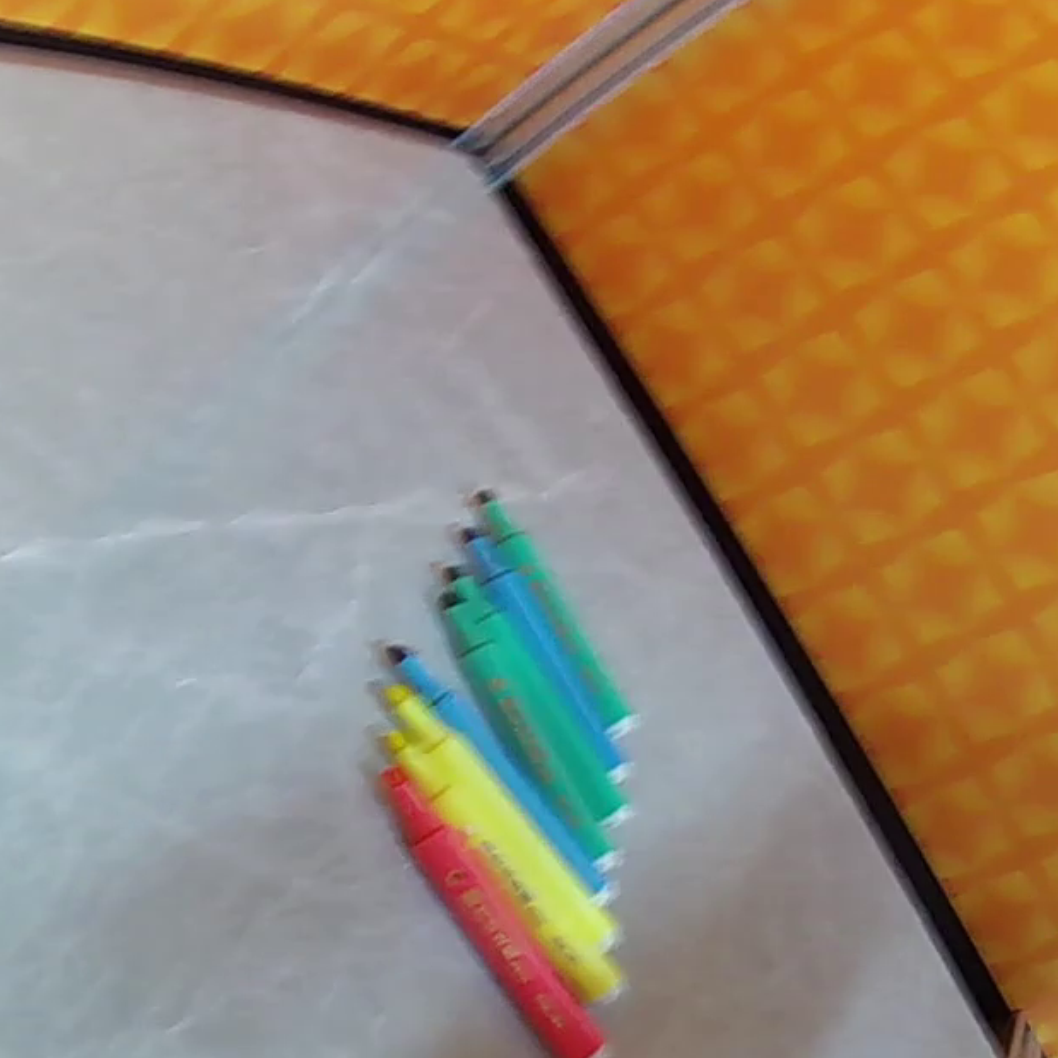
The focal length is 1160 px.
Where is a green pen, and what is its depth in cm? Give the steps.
Location: (614, 711)
Endpoints: (482, 491), (625, 732)
Apparent size = √((625 − 482)² + (732 − 491)²) = 280 px
Physical size ≈ 12.2 cm
Distance from the camera = focal length × physical size / apparent size = 1160 × 12.2 / 280 = 50.5 cm
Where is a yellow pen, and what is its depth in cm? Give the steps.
Location: (575, 954)
Endpoints: (395, 731), (610, 997)
Apparent size = √((610 − 395)² + (997 − 731)²) = 342 px
Physical size ≈ 12.0 cm
Distance from the camera = focal length × physical size / apparent size = 1160 × 12.0 / 342 = 40.7 cm
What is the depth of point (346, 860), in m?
0.345
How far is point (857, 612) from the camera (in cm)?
75.9
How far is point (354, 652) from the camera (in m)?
0.395
